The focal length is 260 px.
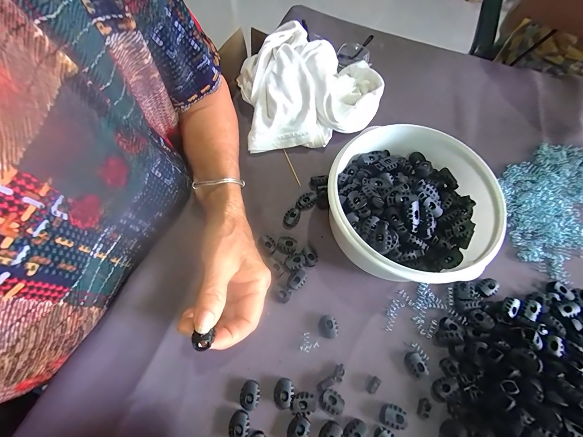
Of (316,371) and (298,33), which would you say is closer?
(316,371)

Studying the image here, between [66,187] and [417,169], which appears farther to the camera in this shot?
[417,169]

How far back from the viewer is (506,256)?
304 millimetres

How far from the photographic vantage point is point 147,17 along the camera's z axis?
0.204 metres

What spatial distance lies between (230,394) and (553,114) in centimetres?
56.7

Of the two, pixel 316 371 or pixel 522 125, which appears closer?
pixel 316 371

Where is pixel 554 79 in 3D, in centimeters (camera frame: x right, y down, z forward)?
(41.8, -22.1, 41.5)

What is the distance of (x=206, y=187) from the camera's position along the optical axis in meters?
0.283

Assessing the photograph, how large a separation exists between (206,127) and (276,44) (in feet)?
0.514

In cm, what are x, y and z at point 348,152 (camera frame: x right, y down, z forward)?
(6.1, -7.1, 28.1)

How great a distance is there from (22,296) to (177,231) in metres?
0.131

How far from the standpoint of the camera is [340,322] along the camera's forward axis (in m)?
0.265

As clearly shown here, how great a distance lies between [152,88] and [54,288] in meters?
0.190

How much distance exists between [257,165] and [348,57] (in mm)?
250

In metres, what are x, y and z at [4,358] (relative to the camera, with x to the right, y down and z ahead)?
(-0.214, 0.104, 0.195)

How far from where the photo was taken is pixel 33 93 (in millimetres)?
152

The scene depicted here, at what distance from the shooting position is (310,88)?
327 mm

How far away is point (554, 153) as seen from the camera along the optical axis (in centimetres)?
34.9

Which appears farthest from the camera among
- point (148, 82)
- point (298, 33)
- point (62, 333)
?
point (298, 33)

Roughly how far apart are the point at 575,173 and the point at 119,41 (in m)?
0.524

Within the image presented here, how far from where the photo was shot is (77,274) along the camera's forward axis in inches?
8.02

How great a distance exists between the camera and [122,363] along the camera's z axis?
0.807 feet

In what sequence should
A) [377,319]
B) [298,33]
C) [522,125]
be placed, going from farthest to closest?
[522,125] → [298,33] → [377,319]
